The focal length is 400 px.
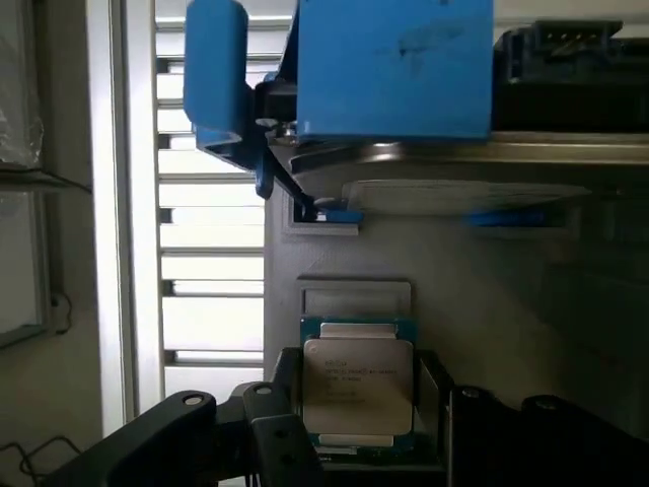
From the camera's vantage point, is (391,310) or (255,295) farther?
(255,295)

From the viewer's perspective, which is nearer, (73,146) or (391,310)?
(391,310)

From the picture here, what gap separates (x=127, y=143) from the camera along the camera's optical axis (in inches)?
8.61

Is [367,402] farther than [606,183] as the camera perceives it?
Yes

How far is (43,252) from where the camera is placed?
98.5cm

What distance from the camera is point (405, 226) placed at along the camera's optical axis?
0.675 feet

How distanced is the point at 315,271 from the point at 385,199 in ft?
0.28

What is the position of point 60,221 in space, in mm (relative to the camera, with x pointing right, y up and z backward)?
(-696, 70, -1045)

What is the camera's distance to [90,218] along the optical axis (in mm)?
1041

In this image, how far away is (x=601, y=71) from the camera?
57mm

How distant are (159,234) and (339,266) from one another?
3.96 inches

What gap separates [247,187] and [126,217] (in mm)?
71

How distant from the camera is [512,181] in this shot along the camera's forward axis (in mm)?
82

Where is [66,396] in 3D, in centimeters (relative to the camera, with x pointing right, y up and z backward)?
(-71.1, -40.9, -109.1)

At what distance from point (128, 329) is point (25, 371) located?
1.16 m

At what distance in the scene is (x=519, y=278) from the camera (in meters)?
0.20

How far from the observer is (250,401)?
0.334 ft

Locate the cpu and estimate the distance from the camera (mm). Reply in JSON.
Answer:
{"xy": [358, 391], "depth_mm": 141}
